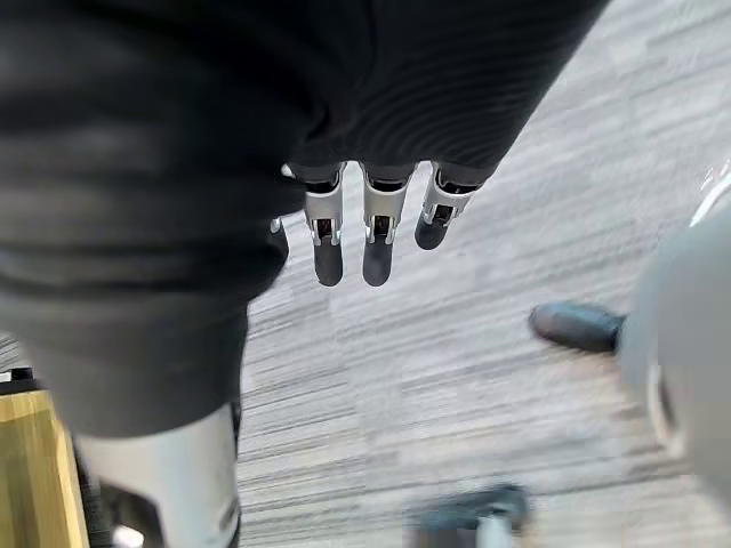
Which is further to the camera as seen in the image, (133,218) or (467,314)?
(467,314)

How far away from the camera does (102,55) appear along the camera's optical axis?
0.118 feet

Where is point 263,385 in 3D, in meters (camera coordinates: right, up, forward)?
(-0.184, -0.192, 0.685)

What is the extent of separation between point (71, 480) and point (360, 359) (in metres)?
0.65

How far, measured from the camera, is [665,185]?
45.9cm

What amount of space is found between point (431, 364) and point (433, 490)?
0.20 meters

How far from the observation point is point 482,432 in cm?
52.5

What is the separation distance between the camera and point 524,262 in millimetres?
520

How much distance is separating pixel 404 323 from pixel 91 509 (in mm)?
764

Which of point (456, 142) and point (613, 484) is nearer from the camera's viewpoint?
point (456, 142)

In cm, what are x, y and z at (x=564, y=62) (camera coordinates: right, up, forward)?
(3.8, 4.1, 6.2)

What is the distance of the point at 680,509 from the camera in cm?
43.1

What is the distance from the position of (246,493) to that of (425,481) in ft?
1.21

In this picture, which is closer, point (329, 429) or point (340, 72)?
point (340, 72)

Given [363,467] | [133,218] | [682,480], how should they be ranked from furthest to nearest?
[363,467] > [682,480] > [133,218]

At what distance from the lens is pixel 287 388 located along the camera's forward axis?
66.4 cm

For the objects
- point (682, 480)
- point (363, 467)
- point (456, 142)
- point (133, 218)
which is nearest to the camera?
point (133, 218)

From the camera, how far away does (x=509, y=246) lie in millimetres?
530

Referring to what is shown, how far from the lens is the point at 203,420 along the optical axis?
60 millimetres

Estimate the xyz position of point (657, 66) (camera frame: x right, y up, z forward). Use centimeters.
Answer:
(42.4, 31.4, 47.4)

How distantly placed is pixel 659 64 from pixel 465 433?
60.2cm

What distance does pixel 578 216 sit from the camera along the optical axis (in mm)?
497

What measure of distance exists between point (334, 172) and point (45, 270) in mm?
82
